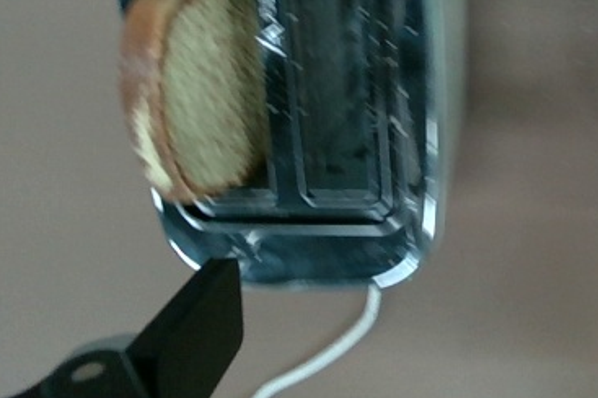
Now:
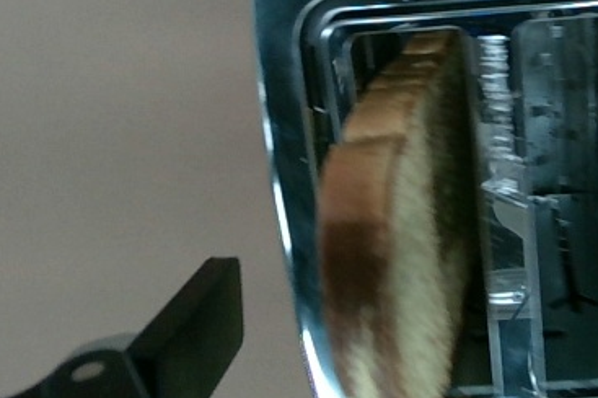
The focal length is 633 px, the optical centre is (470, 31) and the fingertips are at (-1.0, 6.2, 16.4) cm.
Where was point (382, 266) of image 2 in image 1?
[158, 64]
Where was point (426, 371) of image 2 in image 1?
[208, 157]
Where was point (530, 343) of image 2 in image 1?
[294, 156]
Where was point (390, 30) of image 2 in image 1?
out of view
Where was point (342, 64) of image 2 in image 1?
out of view
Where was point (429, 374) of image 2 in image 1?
[213, 161]
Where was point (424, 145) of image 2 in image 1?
[221, 10]
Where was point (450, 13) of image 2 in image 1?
out of view
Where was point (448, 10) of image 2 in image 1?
out of view
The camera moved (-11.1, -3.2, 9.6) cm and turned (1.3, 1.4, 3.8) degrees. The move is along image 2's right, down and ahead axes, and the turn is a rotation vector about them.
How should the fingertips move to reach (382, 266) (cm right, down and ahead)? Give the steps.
In image 1: (158, 64)
Lens distortion: small
Corrected for the turn = (158, 64) rotated by (-1.3, -1.4, -3.8) degrees = (141, 100)
Parallax in x = 141 - 382 = -241 px
Pixels from centre = 141 - 470 = -329 px
Depth = (focal length × move right - pixels from centre × move ahead) / parallax = (633 × (-11.1) - (-329) × 9.6) / (-241) = (-7026.3 - (-3158.4)) / (-241) = -3867.9 / (-241) = 16.0 cm
Right of the camera = (x - centre x) × depth / focal length = (382 - 470) × 16.0 / 633 = -2.2 cm
Down from the camera = (y - centre y) × depth / focal length = (266 - 31) × 16.0 / 633 = 5.9 cm
Offset = (right, down, depth) - fingertips = (-2.2, 5.9, 16.0) - (-1.0, 6.2, 16.4) = (-1.2, -0.3, -0.4) cm
Would the fingertips close on that exact spot? yes
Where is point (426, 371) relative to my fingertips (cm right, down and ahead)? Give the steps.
In image 1: (208, 157)
Lens distortion: small
Corrected for the turn = (208, 157) rotated by (-1.3, -1.4, -3.8) degrees = (198, 191)
Parallax in x = 198 - 426 = -228 px
Pixels from centre = 198 - 470 = -272 px
Depth = (focal length × move right - pixels from centre × move ahead) / parallax = (633 × (-11.1) - (-272) × 9.6) / (-228) = (-7026.3 - (-2611.2)) / (-228) = -4415.1 / (-228) = 19.4 cm
Right of the camera = (x - centre x) × depth / focal length = (426 - 470) × 19.4 / 633 = -1.3 cm
Down from the camera = (y - centre y) × depth / focal length = (371 - 31) × 19.4 / 633 = 10.4 cm
Offset = (right, down, depth) - fingertips = (-1.3, 10.4, 19.4) - (-1.0, 6.2, 16.4) = (-0.3, 4.2, 3.0) cm
Would the fingertips close on that exact spot? no
